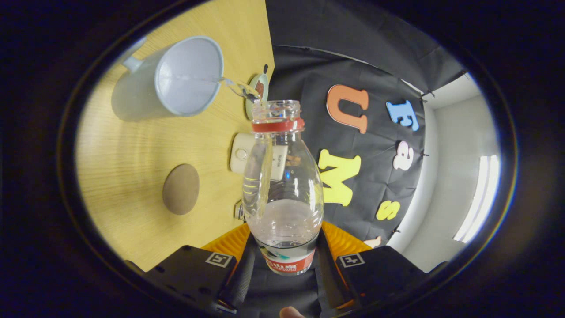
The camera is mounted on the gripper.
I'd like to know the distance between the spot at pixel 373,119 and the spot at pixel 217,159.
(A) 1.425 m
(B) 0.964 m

(B) 0.964 m

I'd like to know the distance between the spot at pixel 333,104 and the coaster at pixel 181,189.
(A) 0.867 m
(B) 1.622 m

(A) 0.867 m

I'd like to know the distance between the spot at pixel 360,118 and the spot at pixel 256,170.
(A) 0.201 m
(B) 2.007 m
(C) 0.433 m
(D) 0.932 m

(D) 0.932 m

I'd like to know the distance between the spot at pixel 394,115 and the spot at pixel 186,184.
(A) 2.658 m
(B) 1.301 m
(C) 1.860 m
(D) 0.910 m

(B) 1.301 m

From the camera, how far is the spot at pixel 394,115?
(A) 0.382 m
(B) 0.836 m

(B) 0.836 m

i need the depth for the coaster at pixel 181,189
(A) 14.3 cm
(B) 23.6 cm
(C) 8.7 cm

(B) 23.6 cm

